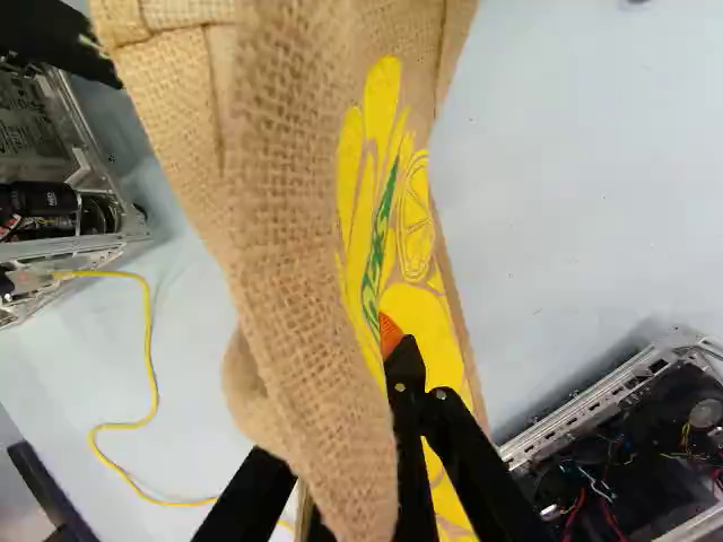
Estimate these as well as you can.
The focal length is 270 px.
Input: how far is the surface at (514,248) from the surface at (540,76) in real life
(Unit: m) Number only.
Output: 0.301
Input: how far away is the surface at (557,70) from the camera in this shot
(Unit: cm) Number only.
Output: 45.2
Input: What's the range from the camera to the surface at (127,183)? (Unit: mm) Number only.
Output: 599
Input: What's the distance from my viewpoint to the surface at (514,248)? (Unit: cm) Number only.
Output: 53.3
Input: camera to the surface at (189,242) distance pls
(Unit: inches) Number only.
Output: 24.1
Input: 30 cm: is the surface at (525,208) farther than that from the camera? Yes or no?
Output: Yes.
